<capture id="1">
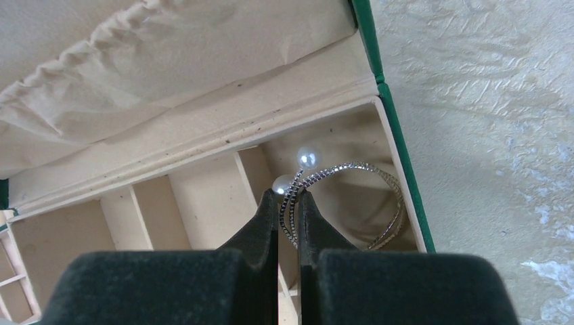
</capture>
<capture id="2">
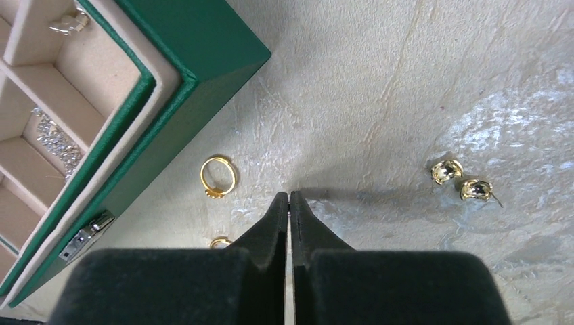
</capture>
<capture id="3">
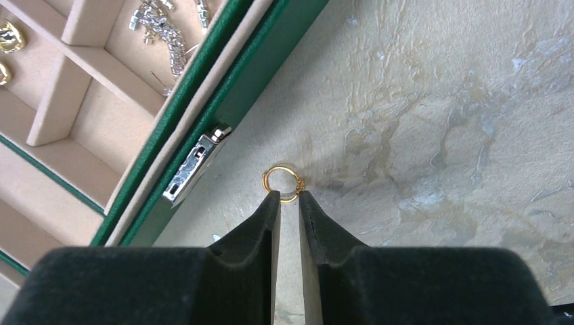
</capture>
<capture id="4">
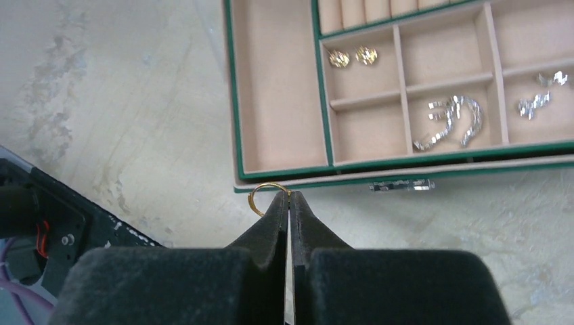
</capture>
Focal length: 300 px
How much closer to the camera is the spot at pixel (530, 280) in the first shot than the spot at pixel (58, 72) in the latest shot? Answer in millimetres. 223 millimeters
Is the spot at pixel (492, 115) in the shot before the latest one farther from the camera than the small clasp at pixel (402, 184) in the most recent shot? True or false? False
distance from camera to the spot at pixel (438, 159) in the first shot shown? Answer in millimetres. 155 millimeters
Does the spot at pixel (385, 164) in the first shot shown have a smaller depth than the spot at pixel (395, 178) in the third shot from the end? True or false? False
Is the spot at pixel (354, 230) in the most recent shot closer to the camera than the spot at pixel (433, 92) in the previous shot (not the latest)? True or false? False
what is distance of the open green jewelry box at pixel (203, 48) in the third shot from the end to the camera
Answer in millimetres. 90 millimeters
